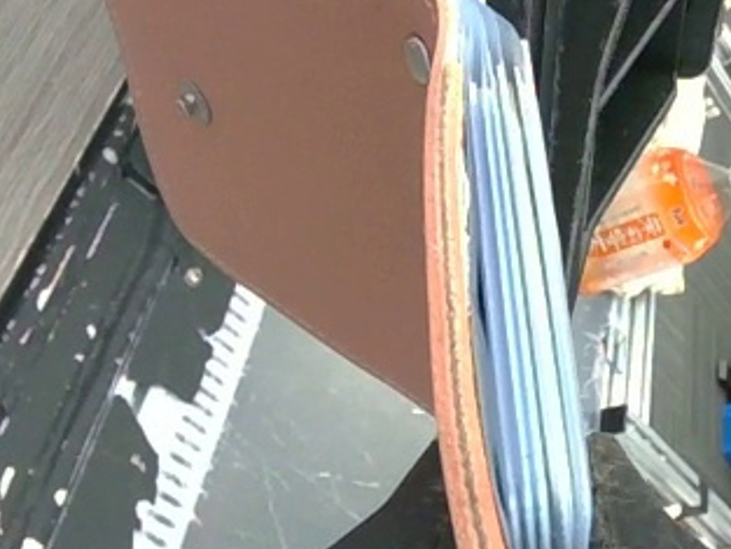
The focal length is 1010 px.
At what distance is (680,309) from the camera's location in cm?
320.8

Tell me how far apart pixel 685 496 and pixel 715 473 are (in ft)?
7.584

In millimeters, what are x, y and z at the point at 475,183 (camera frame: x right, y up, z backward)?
(11, 9, -101)

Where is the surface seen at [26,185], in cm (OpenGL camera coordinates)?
(-16.5, 4.3, -53.7)

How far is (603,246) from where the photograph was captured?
33.88 inches

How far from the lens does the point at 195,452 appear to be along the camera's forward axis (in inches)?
22.01

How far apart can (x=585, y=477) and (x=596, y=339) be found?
2.813 ft

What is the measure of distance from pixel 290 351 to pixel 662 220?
35.7 centimetres

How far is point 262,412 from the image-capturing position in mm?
603

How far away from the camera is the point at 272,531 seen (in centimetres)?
58.2

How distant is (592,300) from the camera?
3.097 ft

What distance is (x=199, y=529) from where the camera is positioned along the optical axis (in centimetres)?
54.6

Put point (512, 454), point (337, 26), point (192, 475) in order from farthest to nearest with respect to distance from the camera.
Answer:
point (192, 475)
point (337, 26)
point (512, 454)

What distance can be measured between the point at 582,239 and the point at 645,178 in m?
0.694

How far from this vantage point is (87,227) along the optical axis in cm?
55.6

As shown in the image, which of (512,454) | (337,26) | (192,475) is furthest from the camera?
(192,475)

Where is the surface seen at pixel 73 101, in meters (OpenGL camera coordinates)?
(-0.152, 0.092, -0.574)

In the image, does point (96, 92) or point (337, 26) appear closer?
point (337, 26)

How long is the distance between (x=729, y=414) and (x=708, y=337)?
0.895 feet

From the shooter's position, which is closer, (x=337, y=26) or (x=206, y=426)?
(x=337, y=26)

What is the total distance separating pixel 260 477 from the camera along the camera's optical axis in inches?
23.18

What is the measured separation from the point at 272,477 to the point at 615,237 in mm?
400
